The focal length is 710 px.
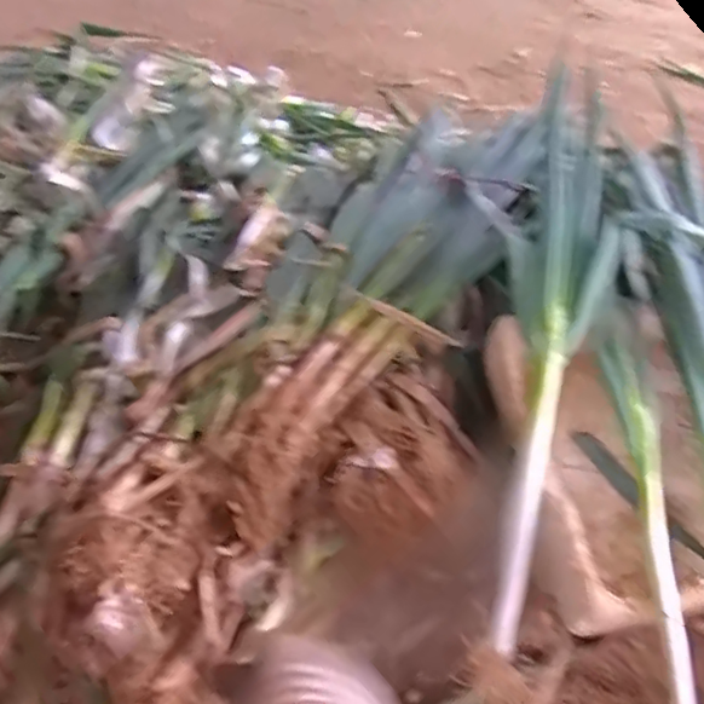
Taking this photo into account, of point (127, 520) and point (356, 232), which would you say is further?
point (356, 232)

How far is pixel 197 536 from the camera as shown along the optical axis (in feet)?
2.920

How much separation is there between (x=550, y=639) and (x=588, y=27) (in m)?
2.149

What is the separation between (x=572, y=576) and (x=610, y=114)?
1401mm

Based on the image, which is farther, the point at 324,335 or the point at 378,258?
the point at 378,258

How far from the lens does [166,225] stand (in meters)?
1.299

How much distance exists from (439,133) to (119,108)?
74.4 centimetres

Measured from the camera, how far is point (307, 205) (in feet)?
4.178

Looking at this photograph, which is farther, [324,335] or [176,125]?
[176,125]

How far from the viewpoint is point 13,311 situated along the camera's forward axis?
1316 millimetres

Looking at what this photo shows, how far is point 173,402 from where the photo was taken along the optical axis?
3.318 feet

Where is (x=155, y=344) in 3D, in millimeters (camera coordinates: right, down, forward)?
(-306, -12, 1100)

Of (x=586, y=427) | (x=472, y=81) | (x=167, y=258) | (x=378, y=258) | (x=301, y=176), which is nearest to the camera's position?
(x=586, y=427)

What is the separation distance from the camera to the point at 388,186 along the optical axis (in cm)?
120.2

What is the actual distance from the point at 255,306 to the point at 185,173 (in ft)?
1.819

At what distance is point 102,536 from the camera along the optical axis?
0.851m

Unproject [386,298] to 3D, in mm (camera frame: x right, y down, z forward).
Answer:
(51, -80, 1050)

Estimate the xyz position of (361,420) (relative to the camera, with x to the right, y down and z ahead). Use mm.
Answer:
(12, 90, 932)

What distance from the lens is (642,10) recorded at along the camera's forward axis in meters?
2.317

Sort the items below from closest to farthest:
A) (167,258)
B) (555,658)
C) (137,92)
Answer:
(555,658)
(167,258)
(137,92)

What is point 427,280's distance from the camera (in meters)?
1.047

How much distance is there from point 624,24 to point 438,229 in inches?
66.25

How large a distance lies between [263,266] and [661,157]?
631mm
